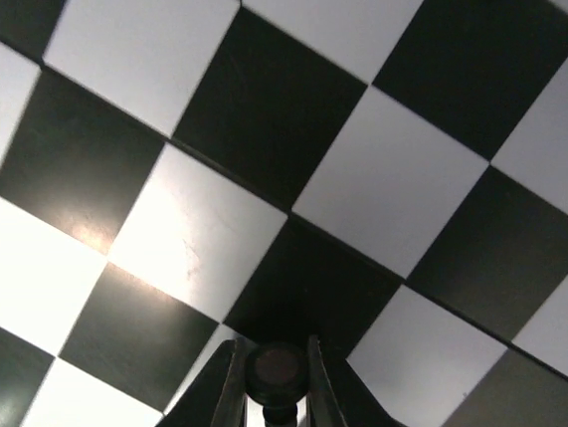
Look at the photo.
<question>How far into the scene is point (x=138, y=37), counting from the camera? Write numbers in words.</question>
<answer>eight centimetres</answer>
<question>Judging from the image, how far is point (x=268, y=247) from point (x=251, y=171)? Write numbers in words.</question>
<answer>two centimetres</answer>
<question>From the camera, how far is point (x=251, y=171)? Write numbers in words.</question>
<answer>nine centimetres</answer>
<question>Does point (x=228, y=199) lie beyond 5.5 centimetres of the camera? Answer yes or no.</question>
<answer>yes</answer>
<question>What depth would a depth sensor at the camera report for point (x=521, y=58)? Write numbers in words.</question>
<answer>eight centimetres</answer>
